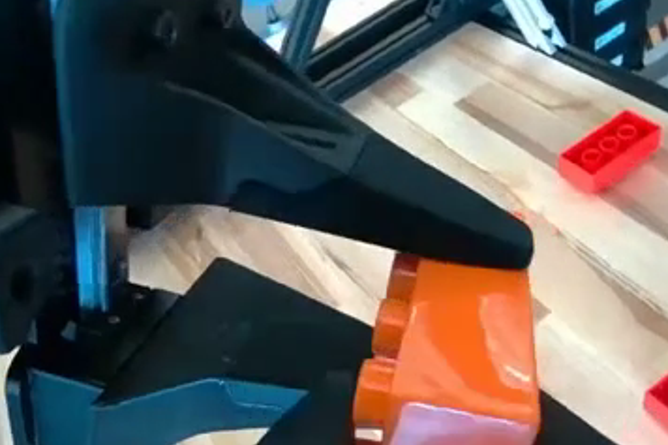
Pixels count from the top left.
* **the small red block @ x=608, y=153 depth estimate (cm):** 41
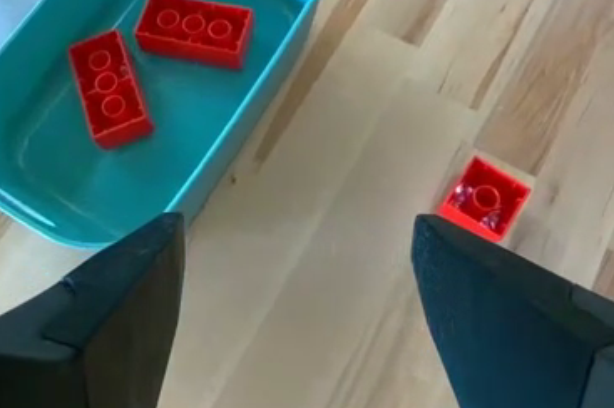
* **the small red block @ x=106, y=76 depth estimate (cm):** 31
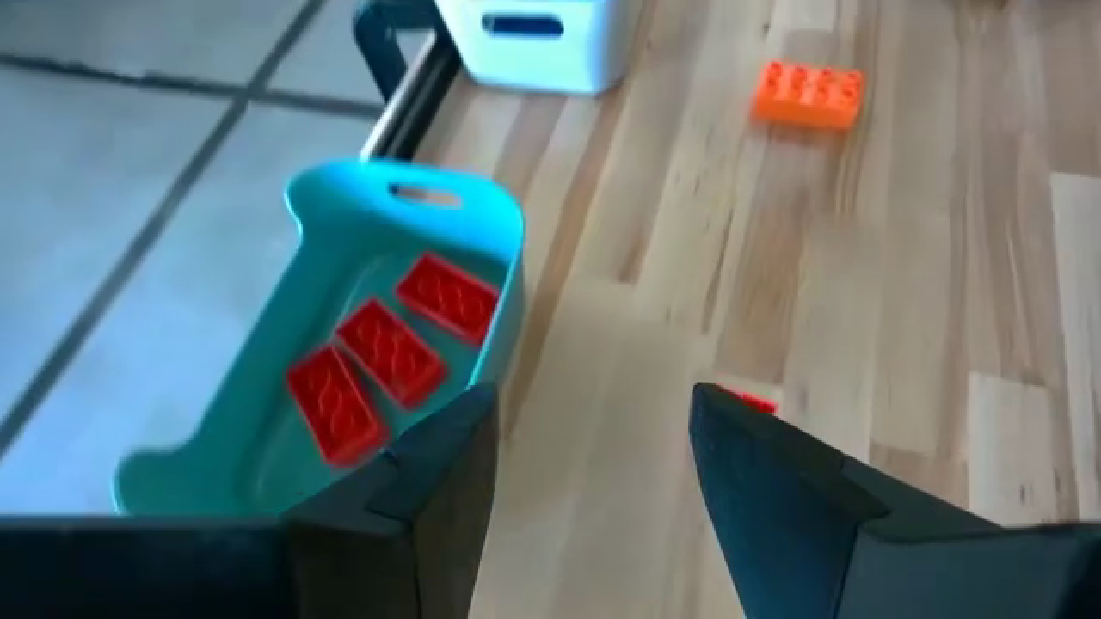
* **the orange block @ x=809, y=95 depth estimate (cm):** 36
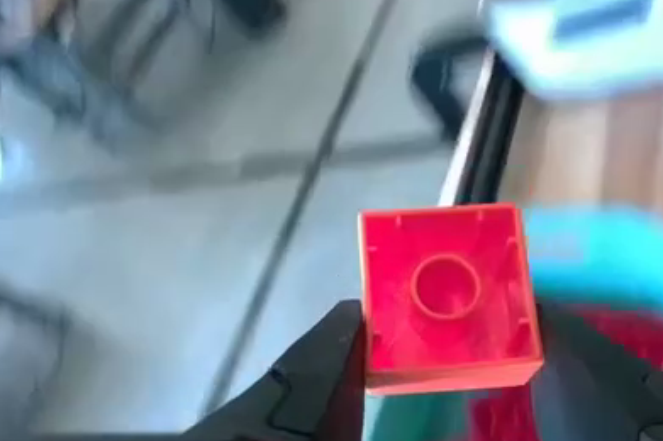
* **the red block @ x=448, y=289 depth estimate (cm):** 10
